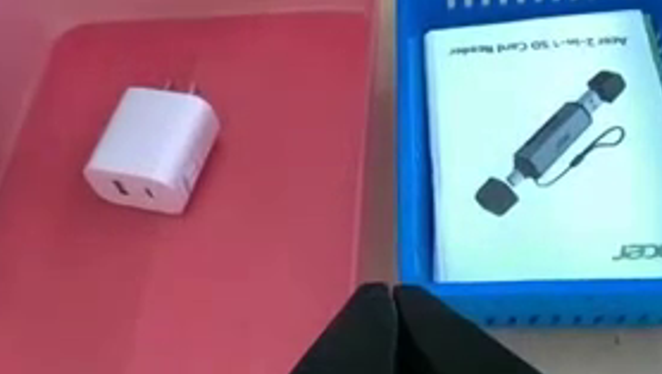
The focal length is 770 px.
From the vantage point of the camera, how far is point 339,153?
333 mm

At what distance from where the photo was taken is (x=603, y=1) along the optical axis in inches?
12.58

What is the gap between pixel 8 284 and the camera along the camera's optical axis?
31.5 cm

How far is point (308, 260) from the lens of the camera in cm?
30.5

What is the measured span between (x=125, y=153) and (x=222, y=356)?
9.1 centimetres

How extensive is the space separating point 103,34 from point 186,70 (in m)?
0.056

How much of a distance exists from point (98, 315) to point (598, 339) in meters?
0.188

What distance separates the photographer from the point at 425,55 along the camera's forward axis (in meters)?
0.312

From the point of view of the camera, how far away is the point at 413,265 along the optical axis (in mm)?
237

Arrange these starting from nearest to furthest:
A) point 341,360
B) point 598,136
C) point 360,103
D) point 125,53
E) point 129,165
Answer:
point 341,360 → point 598,136 → point 129,165 → point 360,103 → point 125,53

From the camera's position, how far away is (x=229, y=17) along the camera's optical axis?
38.8 centimetres

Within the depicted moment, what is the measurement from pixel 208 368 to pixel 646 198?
0.544 ft

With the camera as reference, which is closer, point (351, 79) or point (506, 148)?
point (506, 148)

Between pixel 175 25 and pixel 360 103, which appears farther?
pixel 175 25

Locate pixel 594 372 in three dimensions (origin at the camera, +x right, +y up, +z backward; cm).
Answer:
(9.0, -6.4, -26.8)

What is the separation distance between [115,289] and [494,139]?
0.160 metres

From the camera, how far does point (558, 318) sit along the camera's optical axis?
262 millimetres

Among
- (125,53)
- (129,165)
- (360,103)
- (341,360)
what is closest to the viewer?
(341,360)

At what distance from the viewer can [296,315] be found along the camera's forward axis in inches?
11.51

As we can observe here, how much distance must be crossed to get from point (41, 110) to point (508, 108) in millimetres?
220

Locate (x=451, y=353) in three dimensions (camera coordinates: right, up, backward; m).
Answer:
(0.013, -0.018, -0.082)

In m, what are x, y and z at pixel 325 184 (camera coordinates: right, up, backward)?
(-0.003, 0.001, -0.325)
